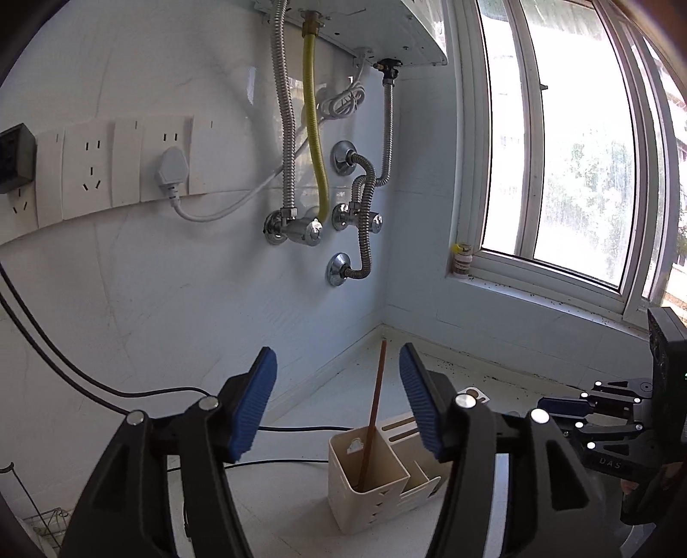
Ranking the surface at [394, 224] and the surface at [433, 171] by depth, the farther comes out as the surface at [394, 224].
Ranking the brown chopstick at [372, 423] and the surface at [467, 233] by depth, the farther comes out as the surface at [467, 233].
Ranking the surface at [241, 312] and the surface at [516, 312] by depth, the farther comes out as the surface at [516, 312].
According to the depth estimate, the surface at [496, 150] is 50.3 cm from the camera.
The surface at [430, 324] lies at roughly 64.9 cm from the camera.
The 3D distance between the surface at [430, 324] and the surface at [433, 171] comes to 38.0 cm.
